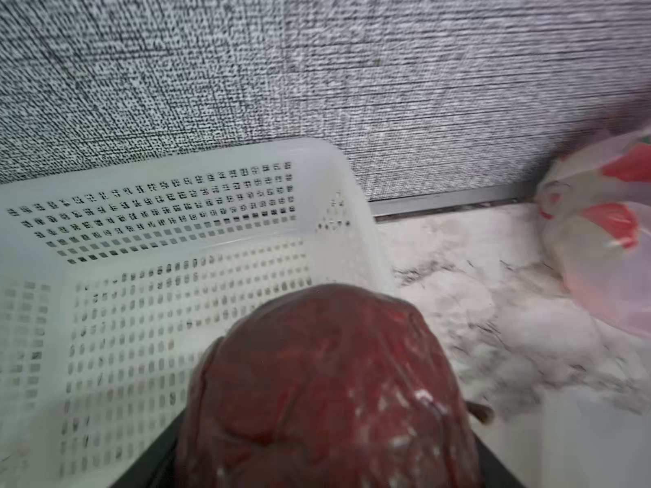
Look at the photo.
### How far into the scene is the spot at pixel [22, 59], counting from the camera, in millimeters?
170 millimeters

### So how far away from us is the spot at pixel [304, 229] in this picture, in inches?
12.4 inches

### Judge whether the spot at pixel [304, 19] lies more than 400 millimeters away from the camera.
No

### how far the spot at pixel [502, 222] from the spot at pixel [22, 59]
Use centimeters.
46.2 centimeters

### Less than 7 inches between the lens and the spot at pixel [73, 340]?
No

